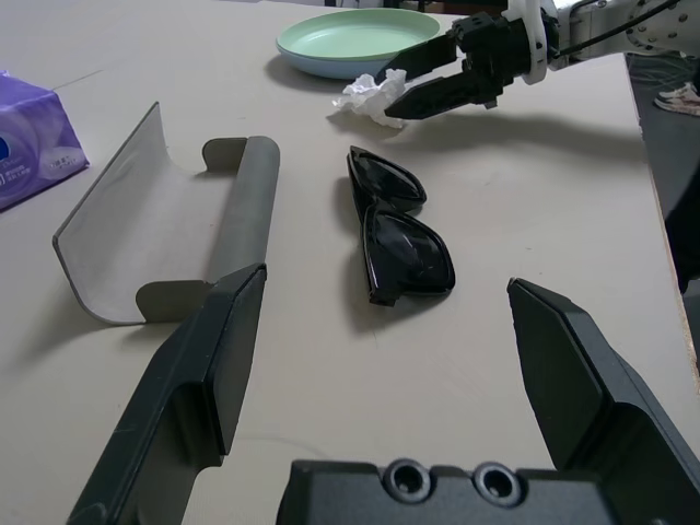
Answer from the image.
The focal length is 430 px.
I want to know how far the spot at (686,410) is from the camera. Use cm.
approx. 18.9 centimetres

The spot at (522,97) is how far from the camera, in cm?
approx. 43.3 centimetres

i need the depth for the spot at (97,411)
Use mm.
approx. 191 millimetres

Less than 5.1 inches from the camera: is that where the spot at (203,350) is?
yes

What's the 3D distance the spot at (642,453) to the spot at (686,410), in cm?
approx. 15.3 centimetres

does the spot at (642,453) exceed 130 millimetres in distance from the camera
no

